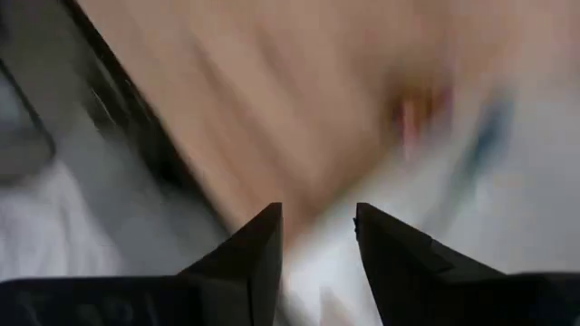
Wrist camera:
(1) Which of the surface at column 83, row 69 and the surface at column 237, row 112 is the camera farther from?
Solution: The surface at column 83, row 69 is more distant.
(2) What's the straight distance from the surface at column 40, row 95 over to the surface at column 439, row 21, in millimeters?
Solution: 523 mm or so.
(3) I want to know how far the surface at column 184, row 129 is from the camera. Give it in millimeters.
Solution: Close to 320 mm.
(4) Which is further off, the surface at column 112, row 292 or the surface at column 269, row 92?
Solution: The surface at column 269, row 92 is more distant.
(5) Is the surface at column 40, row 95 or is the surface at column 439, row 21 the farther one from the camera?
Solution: The surface at column 40, row 95, I'd say.
